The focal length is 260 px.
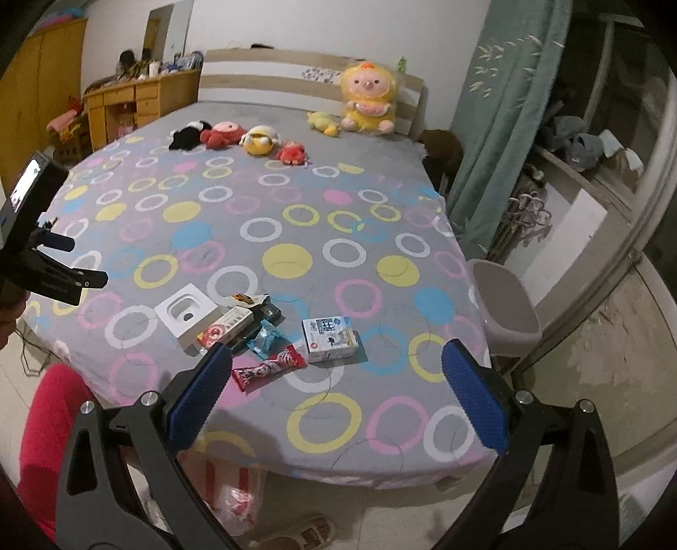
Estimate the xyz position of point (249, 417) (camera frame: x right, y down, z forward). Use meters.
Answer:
(-0.134, 0.216, 0.327)

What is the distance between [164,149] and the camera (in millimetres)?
907

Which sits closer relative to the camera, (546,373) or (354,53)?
(546,373)

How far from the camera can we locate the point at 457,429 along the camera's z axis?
36.5 cm

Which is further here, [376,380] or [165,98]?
[165,98]

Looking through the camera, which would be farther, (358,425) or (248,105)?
(248,105)

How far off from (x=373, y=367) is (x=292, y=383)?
14.5 centimetres

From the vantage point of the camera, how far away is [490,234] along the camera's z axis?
103.2cm

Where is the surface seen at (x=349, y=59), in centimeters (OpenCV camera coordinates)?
(7.5, -152.9, 142.1)

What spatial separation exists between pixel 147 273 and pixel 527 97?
1413mm

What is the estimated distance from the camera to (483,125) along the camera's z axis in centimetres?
100.2

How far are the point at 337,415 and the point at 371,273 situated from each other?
0.338m

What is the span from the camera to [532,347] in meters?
0.581

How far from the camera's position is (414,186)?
1032 millimetres

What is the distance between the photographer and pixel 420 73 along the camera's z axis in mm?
1447

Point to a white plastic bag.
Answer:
[237,491]

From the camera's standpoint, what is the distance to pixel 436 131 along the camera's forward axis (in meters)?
1.496

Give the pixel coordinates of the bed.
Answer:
(296, 203)

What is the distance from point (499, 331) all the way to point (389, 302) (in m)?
0.309
